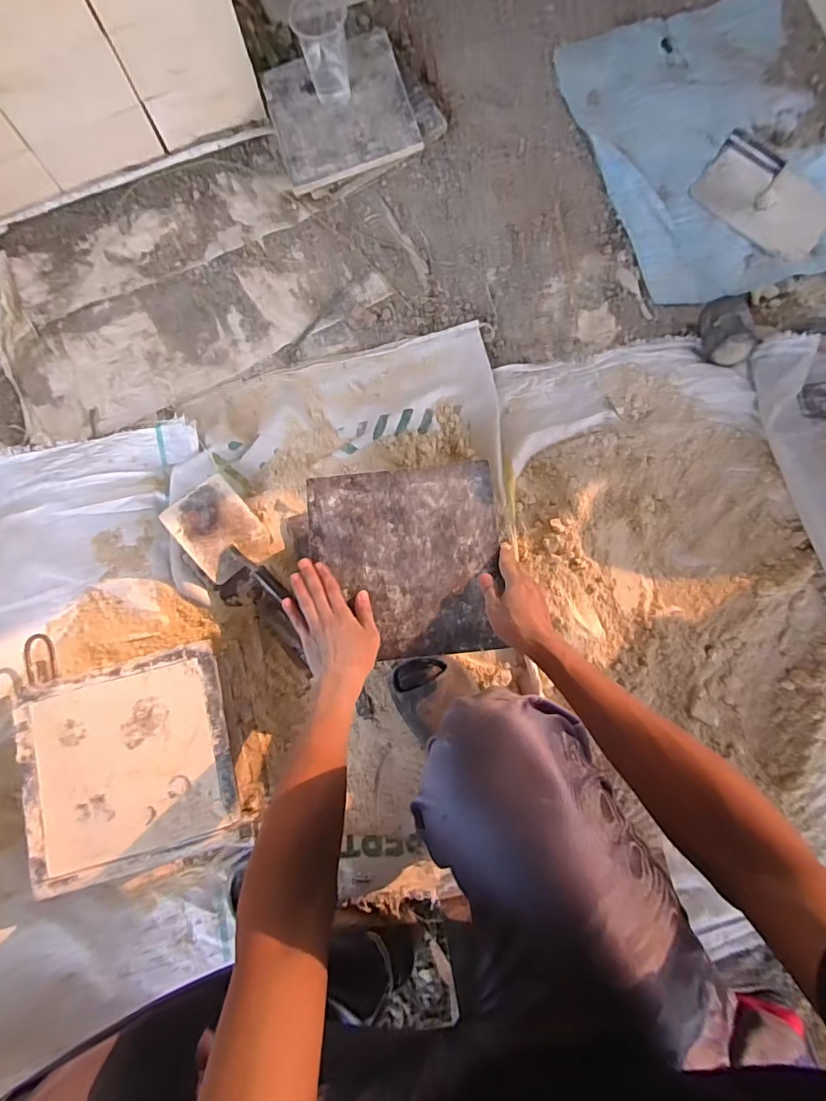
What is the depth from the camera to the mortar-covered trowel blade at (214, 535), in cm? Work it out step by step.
Edge pixels: (198, 485), (262, 562)
Real size across the line of sight ≈ 15.1 cm
Size in the image = √((262 − 198)² + (562 − 485)²) = 100 px
Focal length ≈ 500 px
Distance = focal length × real size ÷ size in the image = 500 × 15.1 ÷ 100 = 75.5 cm
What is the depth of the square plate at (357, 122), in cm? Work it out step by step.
Edge pixels: (275, 134), (405, 87)
Real size across the line of sight ≈ 24.7 cm
Size in the image = √((405 − 275)² + (134 − 87)²) = 138 px
Distance = focal length × real size ÷ size in the image = 500 × 24.7 ÷ 138 = 89.5 cm
